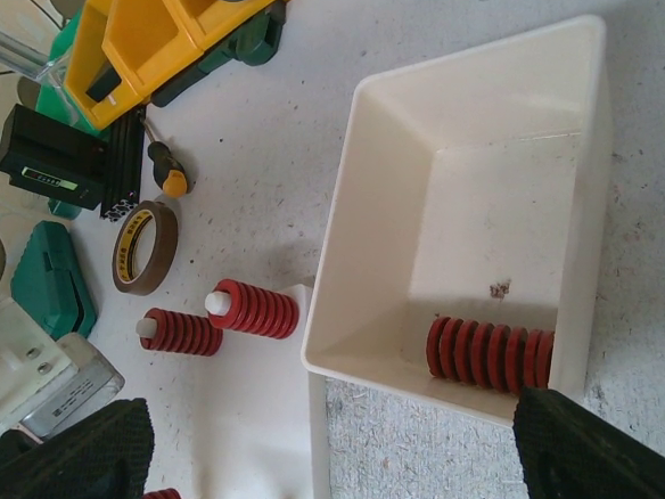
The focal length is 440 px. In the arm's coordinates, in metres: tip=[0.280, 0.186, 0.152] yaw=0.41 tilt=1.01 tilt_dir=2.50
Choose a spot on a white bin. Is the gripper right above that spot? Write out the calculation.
White bin: at (474, 173)
Spot straight below the gripper: (463, 420)
Offset right in the picture ≈ -0.007 m (measured in the arm's xy plane; from this camera angle, the point appears right of the landing spot)
Offset up in the picture ≈ 0.130 m
Picture right, in the arm's axes = (cos(yaw), sin(yaw)) = (cos(0.41), sin(0.41)) = (0.917, 0.399)
Picture up, in the arm's axes = (-sin(yaw), cos(yaw)) = (-0.399, 0.917)
Move = offset right * picture right + offset up * picture up = -0.007 * (0.917, 0.399) + 0.130 * (-0.399, 0.917) = (-0.058, 0.116) m
Target = tip + move = (0.280, 0.186) + (-0.058, 0.116) = (0.222, 0.302) m
Length of the move = sqrt((-0.058)^2 + 0.116^2) = 0.130 m
Lined up (within 0.02 m)? 0.130 >= 0.02, so no
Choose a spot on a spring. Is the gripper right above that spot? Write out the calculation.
Spring: at (503, 359)
Spot straight below the gripper: (463, 420)
Offset right in the picture ≈ 0.002 m
Offset up in the picture ≈ 0.025 m
Picture right, in the arm's axes = (cos(yaw), sin(yaw)) = (cos(0.41), sin(0.41)) = (0.917, 0.399)
Picture up, in the arm's axes = (-sin(yaw), cos(yaw)) = (-0.399, 0.917)
Move = offset right * picture right + offset up * picture up = 0.002 * (0.917, 0.399) + 0.025 * (-0.399, 0.917) = (-0.008, 0.024) m
Target = tip + move = (0.280, 0.186) + (-0.008, 0.024) = (0.272, 0.210) m
Length of the move = sqrt((-0.008)^2 + 0.024^2) = 0.025 m
Lined up (within 0.02 m)? 0.025 >= 0.02, so no
